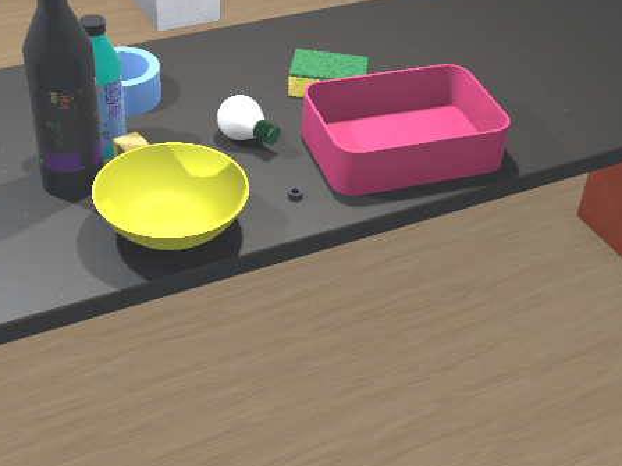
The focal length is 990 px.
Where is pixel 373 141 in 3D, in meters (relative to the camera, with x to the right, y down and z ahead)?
(0.083, -0.122, 1.312)

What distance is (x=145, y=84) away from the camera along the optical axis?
1.314 meters

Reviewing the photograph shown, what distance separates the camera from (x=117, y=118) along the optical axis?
123.4cm

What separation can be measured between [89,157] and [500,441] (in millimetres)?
980

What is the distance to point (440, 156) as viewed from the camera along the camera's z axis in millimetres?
1230

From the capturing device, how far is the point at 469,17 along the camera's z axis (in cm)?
160.0

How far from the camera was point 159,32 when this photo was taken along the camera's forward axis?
2.845m

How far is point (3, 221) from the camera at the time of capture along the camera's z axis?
115.3cm

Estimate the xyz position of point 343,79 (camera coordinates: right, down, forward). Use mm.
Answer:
(42, -203, 1309)

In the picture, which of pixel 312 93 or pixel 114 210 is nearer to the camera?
pixel 114 210

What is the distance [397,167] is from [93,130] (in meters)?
0.365

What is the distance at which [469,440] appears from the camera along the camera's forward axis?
1.788m

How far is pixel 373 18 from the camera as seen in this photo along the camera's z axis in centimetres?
157.8

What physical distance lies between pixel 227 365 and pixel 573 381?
2.182 feet

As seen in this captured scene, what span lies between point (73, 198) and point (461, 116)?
53.7 cm

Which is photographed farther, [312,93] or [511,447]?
[511,447]
